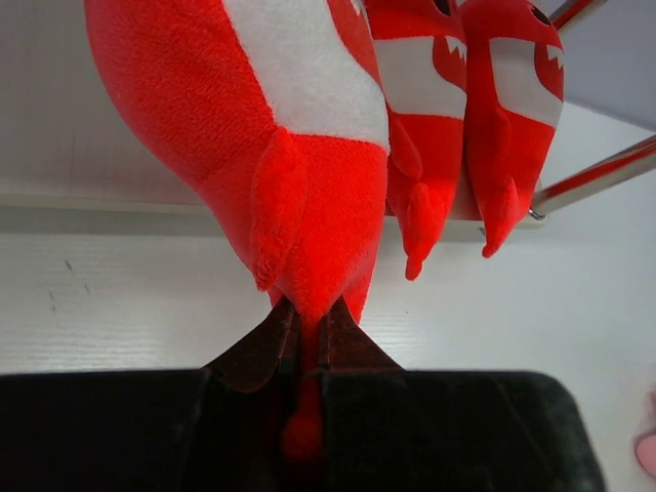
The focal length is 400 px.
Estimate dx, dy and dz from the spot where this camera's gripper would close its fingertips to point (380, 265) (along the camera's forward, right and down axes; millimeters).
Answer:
(228, 53, -3)

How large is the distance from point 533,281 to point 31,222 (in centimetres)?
48.2

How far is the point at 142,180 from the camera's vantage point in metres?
0.242

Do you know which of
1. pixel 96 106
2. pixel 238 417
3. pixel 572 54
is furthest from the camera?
pixel 572 54

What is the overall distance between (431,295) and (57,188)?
0.314 metres

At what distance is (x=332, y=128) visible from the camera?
0.374 feet

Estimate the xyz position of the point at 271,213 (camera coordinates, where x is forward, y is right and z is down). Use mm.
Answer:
(106, -16, -10)

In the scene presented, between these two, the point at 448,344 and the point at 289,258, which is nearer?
the point at 289,258

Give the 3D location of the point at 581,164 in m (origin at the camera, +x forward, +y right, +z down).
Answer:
(0.585, 0.369, -0.129)

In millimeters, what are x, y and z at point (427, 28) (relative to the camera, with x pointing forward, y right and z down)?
(250, 61, -141)

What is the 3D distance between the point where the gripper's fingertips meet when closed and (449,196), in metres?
0.171

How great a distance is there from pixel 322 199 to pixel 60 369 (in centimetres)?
23.5

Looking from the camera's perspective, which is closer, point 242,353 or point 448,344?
point 242,353

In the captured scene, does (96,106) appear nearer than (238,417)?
No

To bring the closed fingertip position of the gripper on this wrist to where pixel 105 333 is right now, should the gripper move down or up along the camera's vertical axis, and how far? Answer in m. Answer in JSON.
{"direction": "down", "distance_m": 0.039}

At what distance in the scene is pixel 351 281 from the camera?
12.0cm

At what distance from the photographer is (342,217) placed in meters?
0.115

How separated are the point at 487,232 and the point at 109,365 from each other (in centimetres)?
28.8

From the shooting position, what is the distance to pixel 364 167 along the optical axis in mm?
119

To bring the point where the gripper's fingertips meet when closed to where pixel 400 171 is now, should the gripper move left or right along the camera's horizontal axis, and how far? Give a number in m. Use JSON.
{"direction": "right", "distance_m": 0.052}

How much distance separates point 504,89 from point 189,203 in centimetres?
25.5

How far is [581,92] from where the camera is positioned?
2.012ft

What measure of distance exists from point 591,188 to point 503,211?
11.5cm

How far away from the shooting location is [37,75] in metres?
0.233

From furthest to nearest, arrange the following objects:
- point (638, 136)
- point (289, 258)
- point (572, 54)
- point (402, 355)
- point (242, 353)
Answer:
point (638, 136)
point (572, 54)
point (402, 355)
point (289, 258)
point (242, 353)

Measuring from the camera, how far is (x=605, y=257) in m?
0.540

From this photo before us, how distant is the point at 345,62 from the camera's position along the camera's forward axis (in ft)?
0.376
